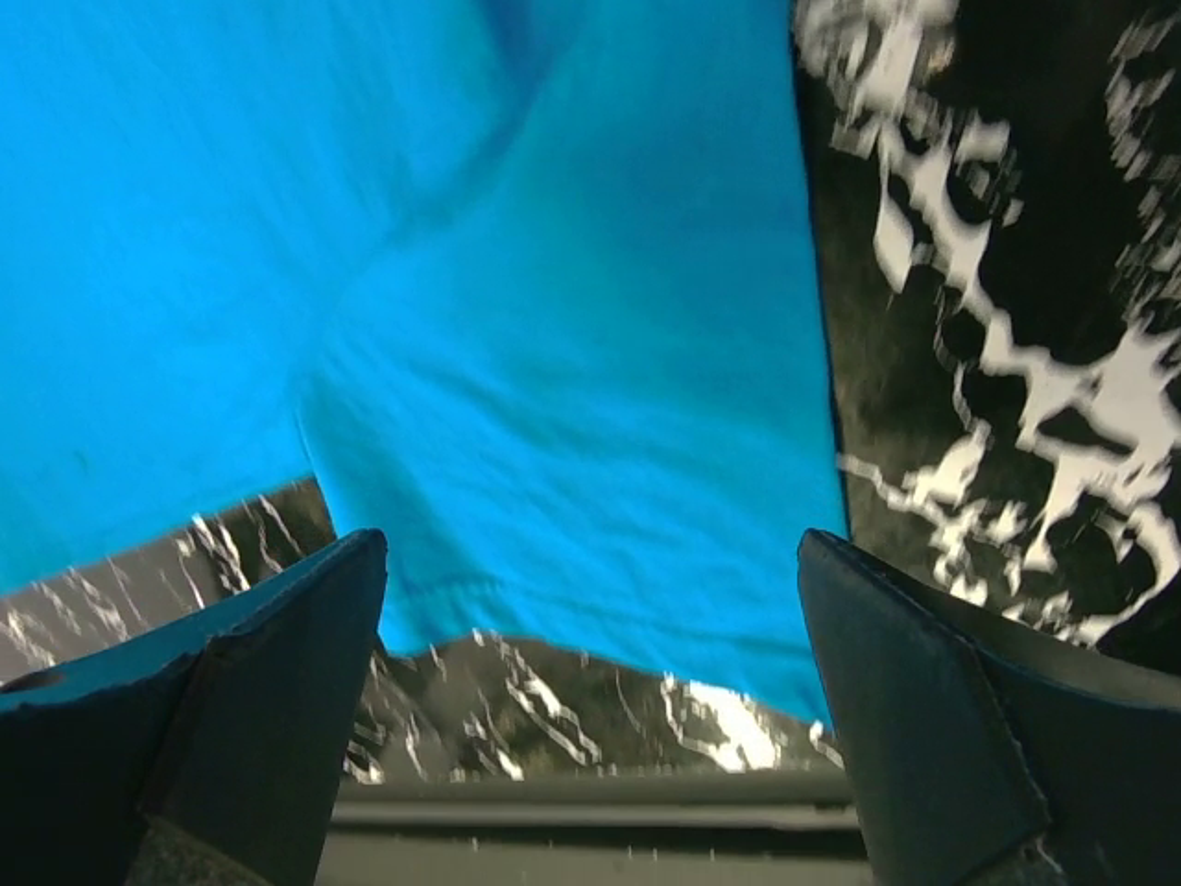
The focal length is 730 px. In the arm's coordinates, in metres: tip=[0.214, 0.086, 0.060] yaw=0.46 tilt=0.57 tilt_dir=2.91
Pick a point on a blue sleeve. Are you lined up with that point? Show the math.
Blue sleeve: pixel (554, 333)
Going straight down, the gripper lands at: (674, 441)
Error right in the picture ≈ -0.031 m
Error up in the picture ≈ 0.027 m
Picture right, in the arm's axes = (cos(yaw), sin(yaw)) = (cos(0.46), sin(0.46)) = (0.896, 0.444)
Picture up, in the arm's axes = (-sin(yaw), cos(yaw)) = (-0.444, 0.896)
Move = error right × picture right + error up × picture up = -0.031 × (0.896, 0.444) + 0.027 × (-0.444, 0.896) = (-0.040, 0.010) m
Target = tip + move = (0.214, 0.086) + (-0.040, 0.010) = (0.174, 0.096) m
Distance to move = √((-0.040)² + 0.010²) = 0.041 m
Lined up (within 0.02 m)? 0.041 ≥ 0.02, so no
